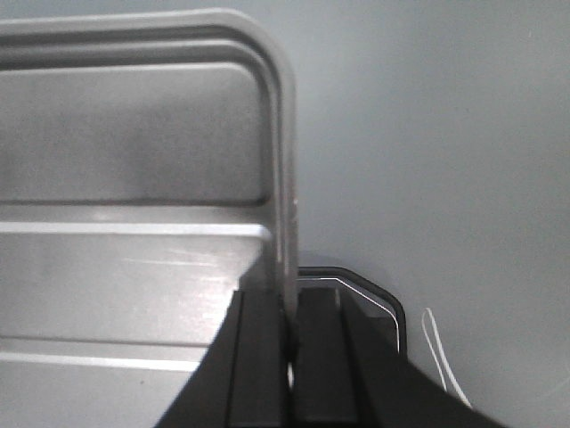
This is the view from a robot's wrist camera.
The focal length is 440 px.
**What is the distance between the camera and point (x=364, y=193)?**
915 mm

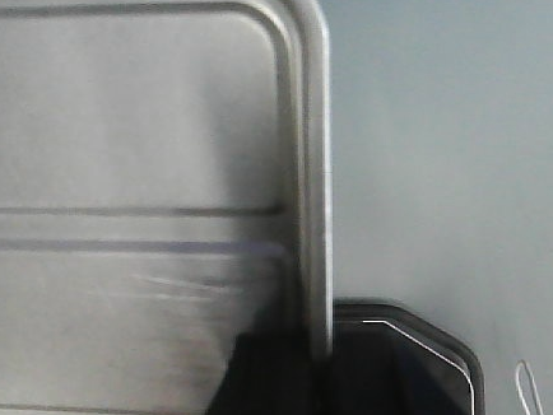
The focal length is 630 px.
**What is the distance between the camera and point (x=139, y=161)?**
120 mm

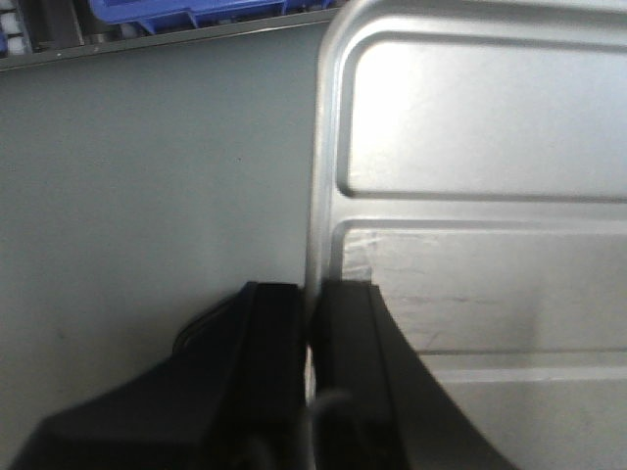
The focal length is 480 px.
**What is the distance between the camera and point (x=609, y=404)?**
170 mm

